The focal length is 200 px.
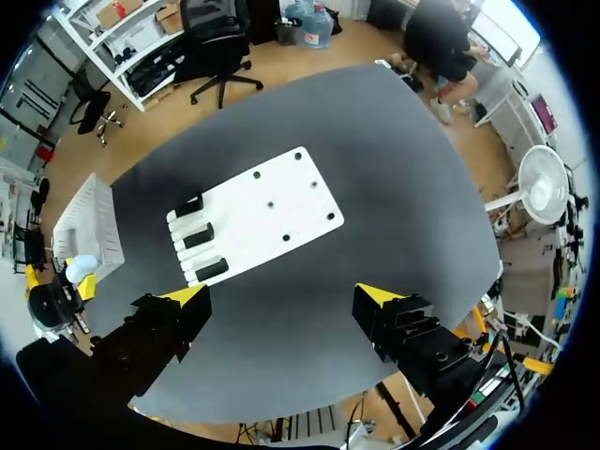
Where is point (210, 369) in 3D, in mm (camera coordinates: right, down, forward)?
(-156, 302, 287)

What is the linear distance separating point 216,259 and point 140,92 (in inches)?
75.22

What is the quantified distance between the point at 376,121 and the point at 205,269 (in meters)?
0.441

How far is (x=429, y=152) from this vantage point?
1.132ft

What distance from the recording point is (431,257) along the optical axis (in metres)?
0.306

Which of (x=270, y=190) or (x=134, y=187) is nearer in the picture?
(x=270, y=190)

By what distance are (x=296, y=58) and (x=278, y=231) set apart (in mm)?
1773

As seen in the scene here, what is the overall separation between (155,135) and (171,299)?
5.768ft

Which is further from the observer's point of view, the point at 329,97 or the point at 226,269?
the point at 329,97

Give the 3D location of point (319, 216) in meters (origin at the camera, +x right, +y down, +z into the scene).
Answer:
(0.050, -0.004, 0.325)

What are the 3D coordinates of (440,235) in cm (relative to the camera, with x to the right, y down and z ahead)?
(30.2, 3.5, 31.2)

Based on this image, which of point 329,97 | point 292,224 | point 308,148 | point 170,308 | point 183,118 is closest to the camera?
point 170,308

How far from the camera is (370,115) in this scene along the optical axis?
36.5 cm

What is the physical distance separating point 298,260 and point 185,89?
189.4 cm

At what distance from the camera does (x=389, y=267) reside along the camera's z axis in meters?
0.309

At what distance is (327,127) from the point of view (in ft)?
1.185

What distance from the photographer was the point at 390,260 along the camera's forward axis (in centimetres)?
31.1

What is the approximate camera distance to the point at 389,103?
0.371 metres

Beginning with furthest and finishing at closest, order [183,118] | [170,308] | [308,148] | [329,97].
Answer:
[183,118]
[329,97]
[308,148]
[170,308]

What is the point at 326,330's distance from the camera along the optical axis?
29.5cm

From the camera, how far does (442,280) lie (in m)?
0.295

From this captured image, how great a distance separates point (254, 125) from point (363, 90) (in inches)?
10.80

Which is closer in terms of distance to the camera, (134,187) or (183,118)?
(134,187)
